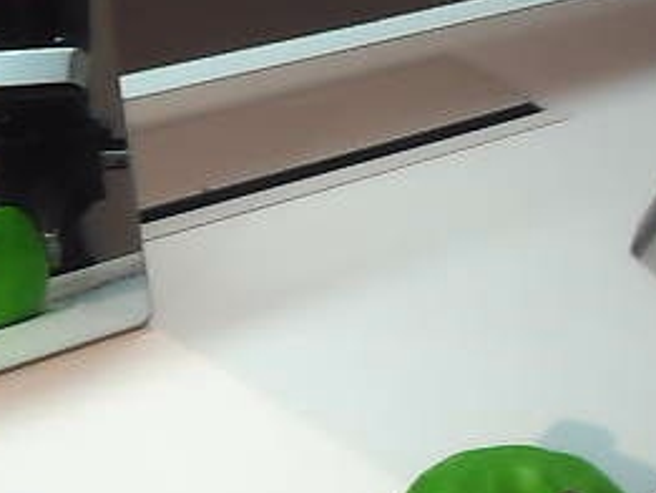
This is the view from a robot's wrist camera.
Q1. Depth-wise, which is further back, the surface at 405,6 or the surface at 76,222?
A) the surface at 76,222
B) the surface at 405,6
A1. B)

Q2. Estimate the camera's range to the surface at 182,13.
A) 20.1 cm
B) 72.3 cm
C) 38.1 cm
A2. B)

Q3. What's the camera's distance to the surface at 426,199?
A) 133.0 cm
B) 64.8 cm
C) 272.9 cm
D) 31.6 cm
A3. B)

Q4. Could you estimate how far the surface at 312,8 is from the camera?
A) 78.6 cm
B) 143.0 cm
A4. A)

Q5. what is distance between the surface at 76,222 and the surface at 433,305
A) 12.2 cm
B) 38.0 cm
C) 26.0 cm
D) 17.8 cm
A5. D)

